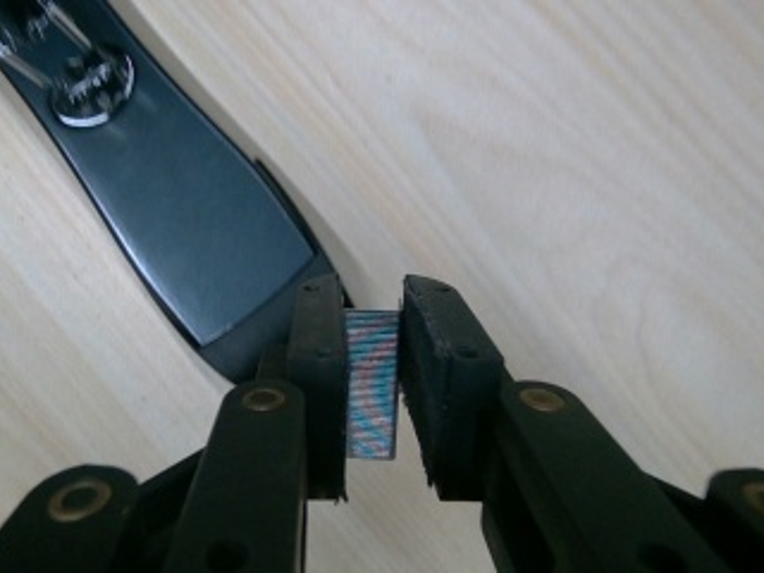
The round metal rivet width?
It measures about 2.9 centimetres.
Give the depth of the round metal rivet relative to the camera.
The camera is 15.4 centimetres from the round metal rivet.
